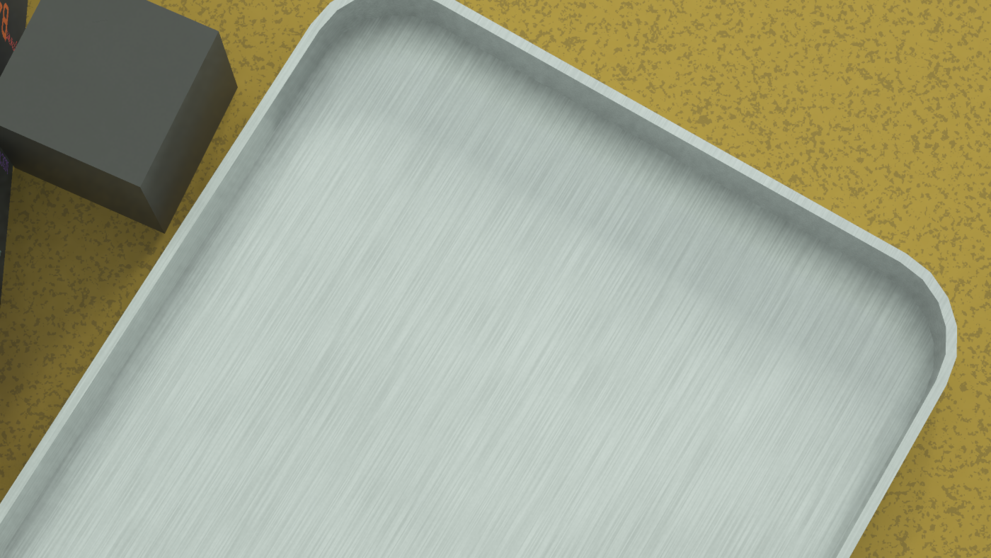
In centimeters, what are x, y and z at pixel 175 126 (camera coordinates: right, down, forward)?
(-8.2, -3.9, 62.8)

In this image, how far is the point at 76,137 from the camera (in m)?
0.62

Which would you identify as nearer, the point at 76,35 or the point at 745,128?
the point at 76,35

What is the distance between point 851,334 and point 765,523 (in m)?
0.06

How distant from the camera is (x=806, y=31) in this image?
67.7 centimetres

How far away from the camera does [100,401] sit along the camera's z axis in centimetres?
64.9

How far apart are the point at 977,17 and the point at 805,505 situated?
0.15 m

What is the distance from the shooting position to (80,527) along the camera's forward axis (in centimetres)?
64.2

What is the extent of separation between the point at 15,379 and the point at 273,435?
7.2cm

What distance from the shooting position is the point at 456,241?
0.66 meters

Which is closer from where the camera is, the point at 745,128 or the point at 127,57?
the point at 127,57

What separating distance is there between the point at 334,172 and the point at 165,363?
0.07 m

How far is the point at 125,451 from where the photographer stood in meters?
0.65

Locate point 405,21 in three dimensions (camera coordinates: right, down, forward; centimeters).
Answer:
(-2.5, -7.1, 67.5)

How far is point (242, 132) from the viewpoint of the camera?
25.50 inches

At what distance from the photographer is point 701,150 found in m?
0.65

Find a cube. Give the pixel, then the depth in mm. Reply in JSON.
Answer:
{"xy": [115, 103], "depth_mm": 625}
